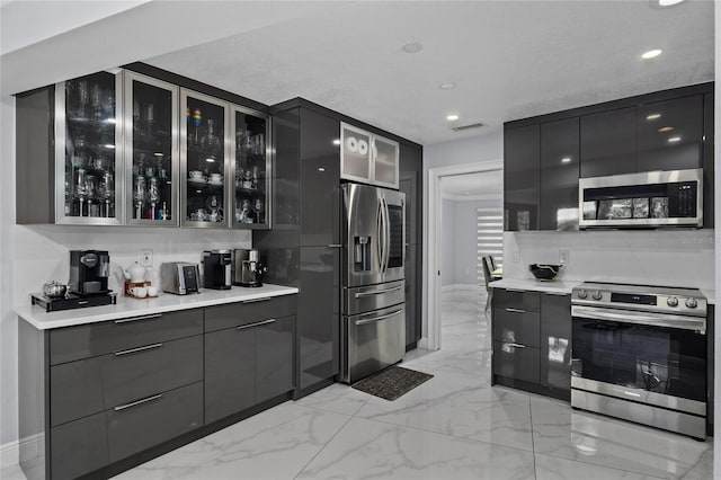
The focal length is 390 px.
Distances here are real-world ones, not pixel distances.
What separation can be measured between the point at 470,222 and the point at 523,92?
23.1 feet

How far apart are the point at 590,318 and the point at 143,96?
350cm

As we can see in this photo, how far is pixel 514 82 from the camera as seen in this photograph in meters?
2.81

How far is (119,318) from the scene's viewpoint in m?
2.13

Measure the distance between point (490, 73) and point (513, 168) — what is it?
1.28 meters

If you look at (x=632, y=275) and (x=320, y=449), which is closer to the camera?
(x=320, y=449)

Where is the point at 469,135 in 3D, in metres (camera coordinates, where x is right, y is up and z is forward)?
(1.16, 1.11, 4.21)

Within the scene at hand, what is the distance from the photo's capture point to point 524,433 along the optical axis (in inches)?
105

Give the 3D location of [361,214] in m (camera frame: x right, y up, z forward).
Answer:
(0.01, 0.23, 3.61)

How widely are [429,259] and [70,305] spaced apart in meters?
3.44

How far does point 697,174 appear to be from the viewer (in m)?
2.80

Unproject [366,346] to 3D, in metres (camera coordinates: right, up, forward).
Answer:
(0.06, -1.00, 3.68)

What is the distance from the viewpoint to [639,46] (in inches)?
89.1

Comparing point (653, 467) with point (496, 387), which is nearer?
point (653, 467)

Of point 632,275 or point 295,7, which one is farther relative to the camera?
point 632,275

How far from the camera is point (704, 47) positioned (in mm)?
2271

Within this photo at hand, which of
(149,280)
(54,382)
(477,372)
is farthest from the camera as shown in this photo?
(477,372)

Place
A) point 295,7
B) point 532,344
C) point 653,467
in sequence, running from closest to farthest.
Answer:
1. point 295,7
2. point 653,467
3. point 532,344

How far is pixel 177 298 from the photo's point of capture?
104 inches

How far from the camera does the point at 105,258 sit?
94.1 inches

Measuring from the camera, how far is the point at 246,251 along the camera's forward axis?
10.6ft

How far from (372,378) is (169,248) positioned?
2106mm

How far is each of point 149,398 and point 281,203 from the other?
1684 millimetres
